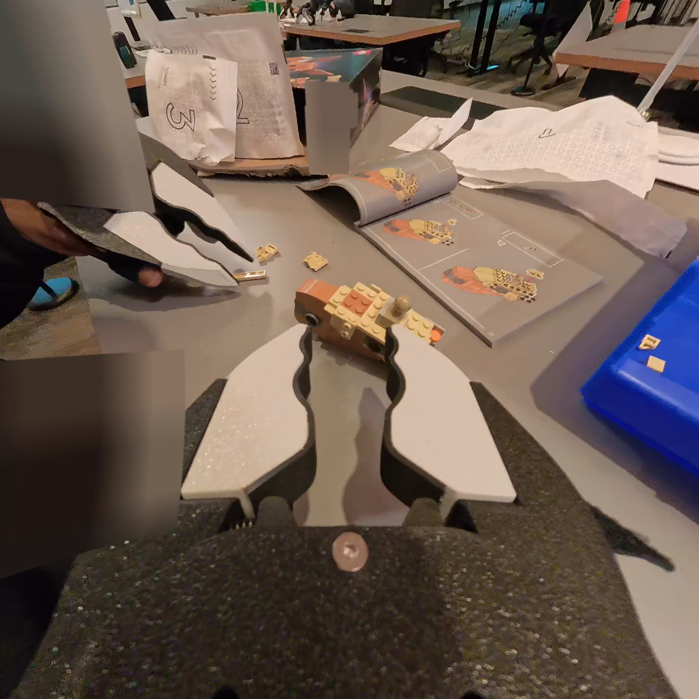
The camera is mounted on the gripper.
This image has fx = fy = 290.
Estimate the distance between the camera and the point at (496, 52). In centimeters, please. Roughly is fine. 407
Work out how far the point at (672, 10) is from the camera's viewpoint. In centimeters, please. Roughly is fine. 471
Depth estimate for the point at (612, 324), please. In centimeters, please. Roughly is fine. 22
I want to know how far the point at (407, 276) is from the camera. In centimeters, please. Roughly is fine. 27
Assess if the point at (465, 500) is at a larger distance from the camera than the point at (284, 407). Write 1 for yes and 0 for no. 0
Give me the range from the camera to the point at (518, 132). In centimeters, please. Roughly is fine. 36
